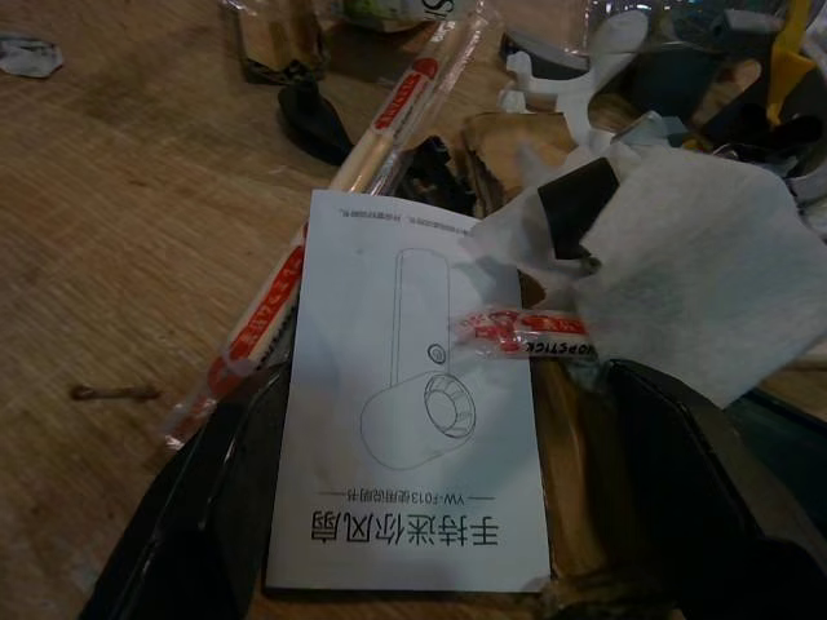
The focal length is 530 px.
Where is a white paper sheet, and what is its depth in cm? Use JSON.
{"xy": [408, 490], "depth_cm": 10.1}
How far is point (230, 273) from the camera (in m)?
0.141
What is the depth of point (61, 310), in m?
0.127
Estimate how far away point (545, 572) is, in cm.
9.8
